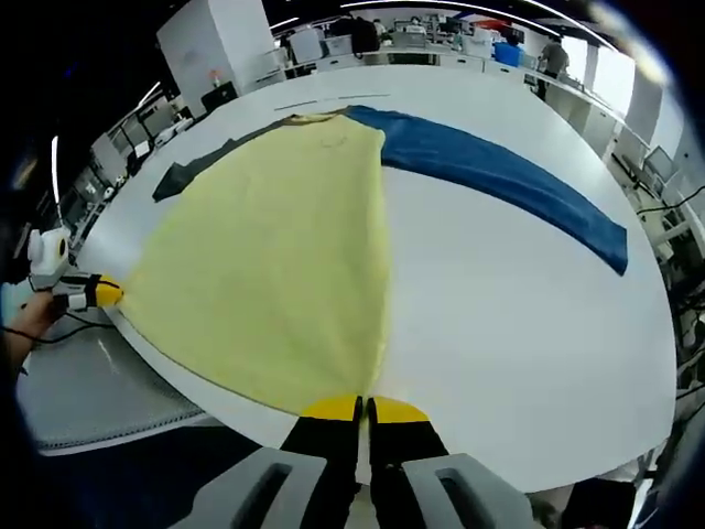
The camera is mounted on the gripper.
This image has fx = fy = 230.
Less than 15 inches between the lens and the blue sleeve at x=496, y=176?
Yes.
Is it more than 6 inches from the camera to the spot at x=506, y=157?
Yes.
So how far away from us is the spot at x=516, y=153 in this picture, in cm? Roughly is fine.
21 centimeters.
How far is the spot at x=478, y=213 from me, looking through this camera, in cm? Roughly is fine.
16 centimeters.
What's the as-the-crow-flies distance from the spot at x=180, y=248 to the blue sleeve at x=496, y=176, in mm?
347 millimeters.
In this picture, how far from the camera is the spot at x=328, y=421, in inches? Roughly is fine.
3 inches.
